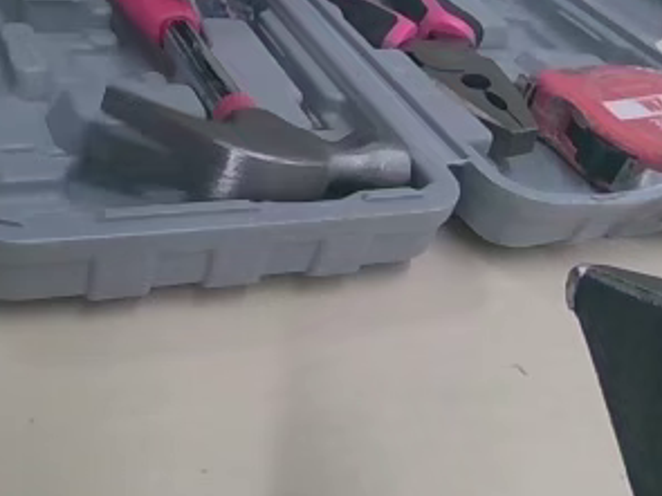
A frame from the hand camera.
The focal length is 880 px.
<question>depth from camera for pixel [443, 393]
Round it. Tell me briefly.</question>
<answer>Pixel [443, 393] sits about 19 centimetres away.</answer>
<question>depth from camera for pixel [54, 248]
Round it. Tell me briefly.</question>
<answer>Pixel [54, 248] sits about 17 centimetres away.</answer>
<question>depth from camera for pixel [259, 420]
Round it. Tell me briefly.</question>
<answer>Pixel [259, 420] sits about 17 centimetres away.</answer>
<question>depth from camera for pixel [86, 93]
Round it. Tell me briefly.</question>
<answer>Pixel [86, 93] sits about 21 centimetres away.</answer>
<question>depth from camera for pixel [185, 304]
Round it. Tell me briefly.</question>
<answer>Pixel [185, 304] sits about 19 centimetres away.</answer>
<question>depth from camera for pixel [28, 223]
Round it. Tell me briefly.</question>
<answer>Pixel [28, 223] sits about 17 centimetres away.</answer>
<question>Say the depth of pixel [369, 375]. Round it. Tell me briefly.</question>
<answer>About 19 centimetres.</answer>
